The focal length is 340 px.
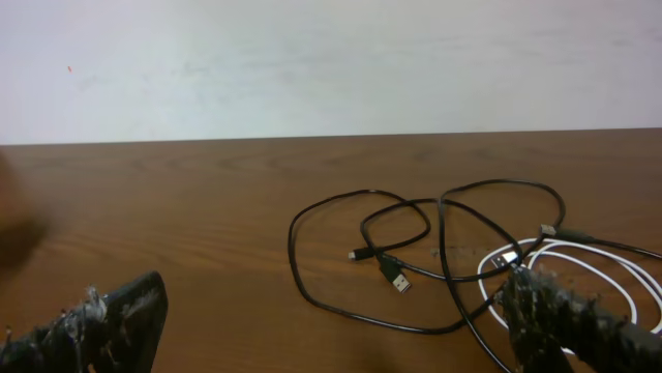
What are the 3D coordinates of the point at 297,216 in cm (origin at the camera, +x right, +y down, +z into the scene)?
(-3.9, 4.0, 43.0)

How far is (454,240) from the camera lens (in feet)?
1.16

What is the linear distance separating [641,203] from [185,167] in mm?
651

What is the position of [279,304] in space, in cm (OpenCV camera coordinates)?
(-4.5, 11.2, 31.4)

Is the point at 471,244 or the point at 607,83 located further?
the point at 607,83

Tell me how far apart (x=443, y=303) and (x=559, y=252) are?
0.13 m

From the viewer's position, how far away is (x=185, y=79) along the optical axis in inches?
25.57

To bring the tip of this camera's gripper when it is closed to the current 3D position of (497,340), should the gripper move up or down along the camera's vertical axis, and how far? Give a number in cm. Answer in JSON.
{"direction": "down", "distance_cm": 8.4}

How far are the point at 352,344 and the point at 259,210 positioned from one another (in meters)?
0.24

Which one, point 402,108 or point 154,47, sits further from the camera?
point 154,47

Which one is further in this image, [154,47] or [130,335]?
[154,47]

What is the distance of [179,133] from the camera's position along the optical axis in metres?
0.72

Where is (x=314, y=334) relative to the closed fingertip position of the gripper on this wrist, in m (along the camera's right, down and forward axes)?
(-0.011, 0.091, 0.187)

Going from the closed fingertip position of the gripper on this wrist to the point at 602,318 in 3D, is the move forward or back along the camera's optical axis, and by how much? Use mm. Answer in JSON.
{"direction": "back", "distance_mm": 30}

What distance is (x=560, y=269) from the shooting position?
0.30 meters

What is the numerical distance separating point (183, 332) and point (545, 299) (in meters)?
0.31

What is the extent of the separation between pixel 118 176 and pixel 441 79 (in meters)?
0.59

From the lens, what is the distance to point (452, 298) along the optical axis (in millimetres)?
293

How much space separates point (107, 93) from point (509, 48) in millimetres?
771

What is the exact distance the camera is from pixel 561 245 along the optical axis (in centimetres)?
32.5

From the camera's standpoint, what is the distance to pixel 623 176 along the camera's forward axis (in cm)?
41.1

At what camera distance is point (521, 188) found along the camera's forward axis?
1.377ft

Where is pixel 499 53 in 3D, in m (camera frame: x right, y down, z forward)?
(0.263, -0.202, 0.512)

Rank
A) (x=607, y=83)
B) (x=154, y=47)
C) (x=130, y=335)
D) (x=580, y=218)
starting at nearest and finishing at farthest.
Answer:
(x=130, y=335) → (x=580, y=218) → (x=607, y=83) → (x=154, y=47)

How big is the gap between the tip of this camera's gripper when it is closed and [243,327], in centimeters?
23.4

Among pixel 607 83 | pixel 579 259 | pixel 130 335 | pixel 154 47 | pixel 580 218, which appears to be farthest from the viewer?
pixel 154 47

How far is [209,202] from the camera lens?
49.1 centimetres
